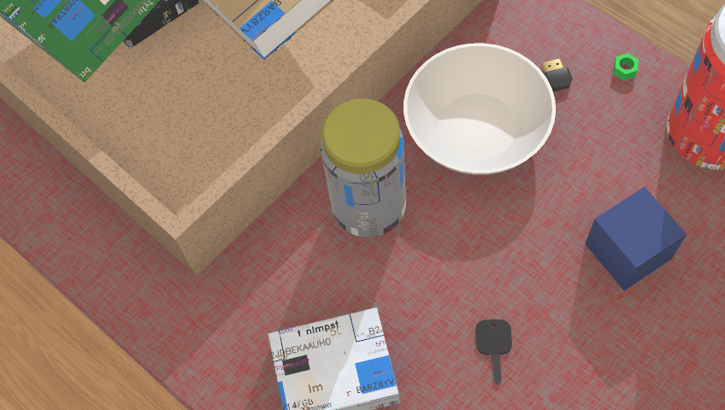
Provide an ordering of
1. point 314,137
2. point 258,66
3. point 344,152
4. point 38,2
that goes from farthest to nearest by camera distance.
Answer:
point 258,66
point 314,137
point 38,2
point 344,152

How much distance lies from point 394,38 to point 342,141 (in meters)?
0.147

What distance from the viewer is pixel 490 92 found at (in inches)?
33.75

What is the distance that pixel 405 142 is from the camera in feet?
2.781

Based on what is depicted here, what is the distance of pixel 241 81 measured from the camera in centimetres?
88.0

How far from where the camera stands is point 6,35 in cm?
91.7

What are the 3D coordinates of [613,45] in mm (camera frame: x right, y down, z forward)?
(224, -142, 878)

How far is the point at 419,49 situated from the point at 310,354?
292mm

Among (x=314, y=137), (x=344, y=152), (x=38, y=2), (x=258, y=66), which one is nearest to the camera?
(x=344, y=152)

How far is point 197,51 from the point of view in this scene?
2.942 ft

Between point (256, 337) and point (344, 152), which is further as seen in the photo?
point (256, 337)

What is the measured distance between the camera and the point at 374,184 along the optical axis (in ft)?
2.363

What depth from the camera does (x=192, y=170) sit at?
2.769 ft

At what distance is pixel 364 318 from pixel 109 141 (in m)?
0.286

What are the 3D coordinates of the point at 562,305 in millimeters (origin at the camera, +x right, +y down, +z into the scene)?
(158, 79, 777)

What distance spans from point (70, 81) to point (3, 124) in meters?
0.070

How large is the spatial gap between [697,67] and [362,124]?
10.11 inches

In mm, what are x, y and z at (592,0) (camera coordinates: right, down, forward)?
(349, -312, 1500)

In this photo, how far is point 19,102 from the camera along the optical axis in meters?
0.814

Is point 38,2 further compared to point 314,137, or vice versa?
point 314,137

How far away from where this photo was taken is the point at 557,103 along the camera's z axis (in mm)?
856

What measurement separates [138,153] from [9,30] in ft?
0.626

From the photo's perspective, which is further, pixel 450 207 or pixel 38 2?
pixel 450 207
